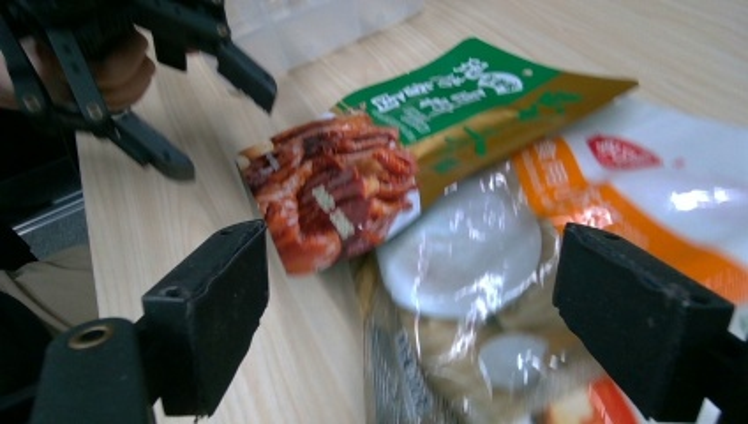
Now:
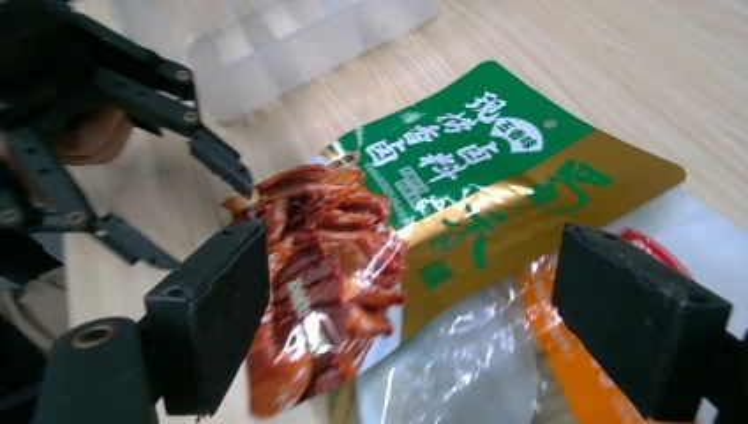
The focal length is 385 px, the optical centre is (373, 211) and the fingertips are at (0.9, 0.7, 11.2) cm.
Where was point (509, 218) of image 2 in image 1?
[501, 130]
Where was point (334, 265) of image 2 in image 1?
[353, 173]
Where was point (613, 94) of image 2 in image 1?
[573, 59]
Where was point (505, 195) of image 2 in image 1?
[495, 118]
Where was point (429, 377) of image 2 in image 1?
[448, 238]
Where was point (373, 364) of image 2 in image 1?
[397, 233]
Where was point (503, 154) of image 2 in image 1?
[491, 96]
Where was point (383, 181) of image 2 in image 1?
[390, 119]
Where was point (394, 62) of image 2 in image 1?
[388, 45]
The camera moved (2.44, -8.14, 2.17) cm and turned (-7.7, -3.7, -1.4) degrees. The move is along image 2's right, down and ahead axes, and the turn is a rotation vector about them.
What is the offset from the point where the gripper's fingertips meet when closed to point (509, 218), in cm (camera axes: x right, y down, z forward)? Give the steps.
Match in image 1: (501, 130)
Lens distortion: small
Corrected for the turn = (501, 130) rotated by (7.7, 3.7, 1.4) degrees = (538, 75)
Parallax in y = 75 - 218 = -143 px
Pixels from centre = 75 - 211 = -136 px
Depth = (focal length * move down - pixels from centre * move ahead) / parallax = (385 * (-8.14) - (-136) * 2.17) / (-143) = (-3133.9 - (-295.12)) / (-143) = -2838.78 / (-143) = 19.9 cm
Right of the camera = (x - centre x) * depth / focal length = (509 - 373) * 19.9 / 385 = 7.0 cm
Down from the camera = (y - centre y) * depth / focal length = (218 - 211) * 19.9 / 385 = 0.4 cm
From the fingertips = (right, down, depth) - fingertips = (7.0, 0.4, 19.9) - (0.9, 0.7, 11.2) = (6.1, -0.3, 8.7) cm
Would closing now pinch that exact spot? no
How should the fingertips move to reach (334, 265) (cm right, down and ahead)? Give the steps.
Match in image 1: (353, 173)
Lens distortion: small
Corrected for the turn = (353, 173) rotated by (7.7, 3.7, 1.4) degrees = (379, 120)
Parallax in y = 120 - 265 = -145 px
Pixels from centre = 120 - 211 = -91 px
Depth = (focal length * move down - pixels from centre * move ahead) / parallax = (385 * (-8.14) - (-91) * 2.17) / (-145) = (-3133.9 - (-197.47)) / (-145) = -2936.43 / (-145) = 20.3 cm
Right of the camera = (x - centre x) * depth / focal length = (334 - 373) * 20.3 / 385 = -2.1 cm
Down from the camera = (y - centre y) * depth / focal length = (265 - 211) * 20.3 / 385 = 2.8 cm
From the fingertips = (right, down, depth) - fingertips = (-2.1, 2.8, 20.3) - (0.9, 0.7, 11.2) = (-3.0, 2.1, 9.1) cm
Would closing now pinch that exact spot? no
